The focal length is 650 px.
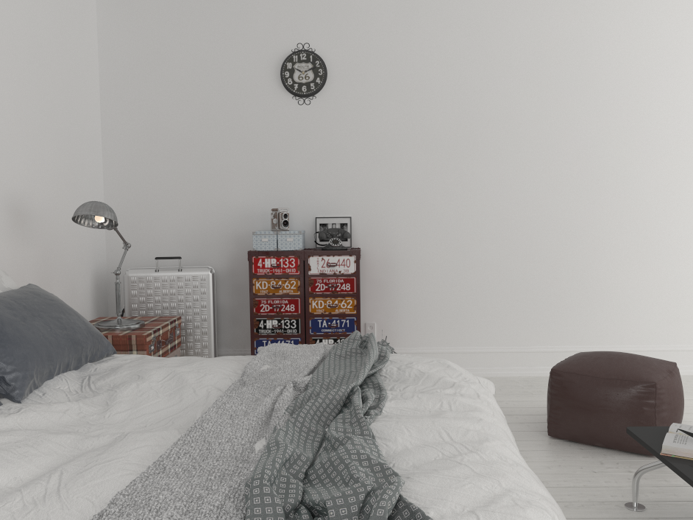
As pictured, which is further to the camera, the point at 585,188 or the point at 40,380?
the point at 585,188

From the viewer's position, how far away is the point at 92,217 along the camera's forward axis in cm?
349

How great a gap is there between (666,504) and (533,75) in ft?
9.81

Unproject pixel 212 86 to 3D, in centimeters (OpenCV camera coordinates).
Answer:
(-94, -122, 460)

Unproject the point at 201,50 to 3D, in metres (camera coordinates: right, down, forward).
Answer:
(-1.01, -1.46, 4.58)

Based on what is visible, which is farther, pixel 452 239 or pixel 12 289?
pixel 452 239

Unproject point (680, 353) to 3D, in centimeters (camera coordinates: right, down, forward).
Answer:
(238, 66, 462)

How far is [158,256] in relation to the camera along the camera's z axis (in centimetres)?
469

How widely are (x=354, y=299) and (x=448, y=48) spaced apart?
1856 mm

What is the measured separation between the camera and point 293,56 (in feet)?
14.9

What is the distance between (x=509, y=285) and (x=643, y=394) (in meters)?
1.66

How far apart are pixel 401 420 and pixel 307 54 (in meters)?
3.23

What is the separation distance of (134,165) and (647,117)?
11.9 feet

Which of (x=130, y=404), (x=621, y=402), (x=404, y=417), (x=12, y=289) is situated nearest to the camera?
(x=404, y=417)

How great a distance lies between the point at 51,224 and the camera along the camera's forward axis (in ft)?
12.8

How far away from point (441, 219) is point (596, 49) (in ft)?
5.18

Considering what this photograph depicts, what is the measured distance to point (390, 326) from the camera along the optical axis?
468cm

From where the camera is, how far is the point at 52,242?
12.8ft

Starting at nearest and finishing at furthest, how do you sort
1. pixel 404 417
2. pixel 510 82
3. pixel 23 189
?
1. pixel 404 417
2. pixel 23 189
3. pixel 510 82

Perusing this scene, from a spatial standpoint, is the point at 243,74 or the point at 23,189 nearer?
the point at 23,189

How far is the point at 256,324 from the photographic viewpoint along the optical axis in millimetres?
4414

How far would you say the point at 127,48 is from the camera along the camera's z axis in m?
4.60

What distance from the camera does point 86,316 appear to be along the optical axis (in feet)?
14.3
